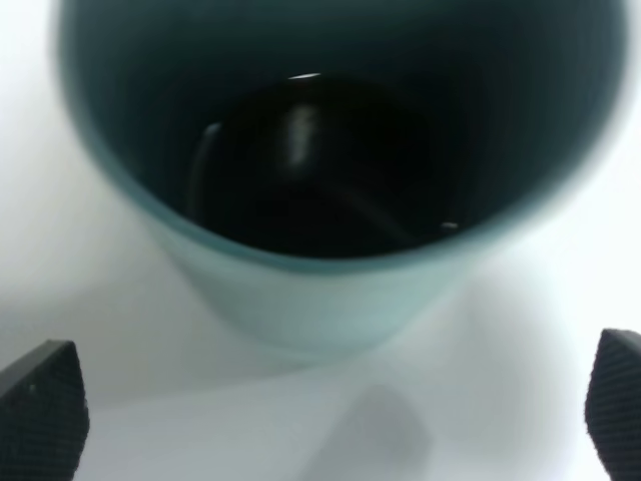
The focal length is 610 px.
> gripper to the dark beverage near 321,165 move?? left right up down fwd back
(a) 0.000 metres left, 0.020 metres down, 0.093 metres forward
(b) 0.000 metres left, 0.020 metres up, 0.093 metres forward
(b)
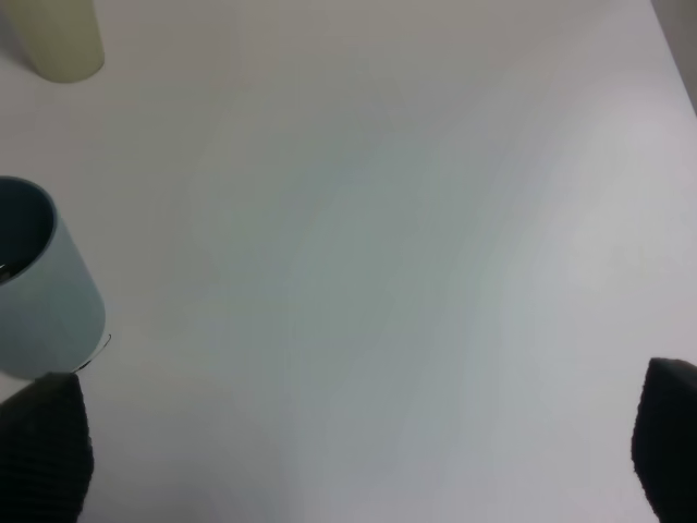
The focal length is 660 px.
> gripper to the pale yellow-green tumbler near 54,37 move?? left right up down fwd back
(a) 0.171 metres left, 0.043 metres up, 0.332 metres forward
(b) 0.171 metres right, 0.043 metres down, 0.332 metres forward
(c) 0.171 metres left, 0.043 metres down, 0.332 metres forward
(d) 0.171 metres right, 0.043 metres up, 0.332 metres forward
(a)
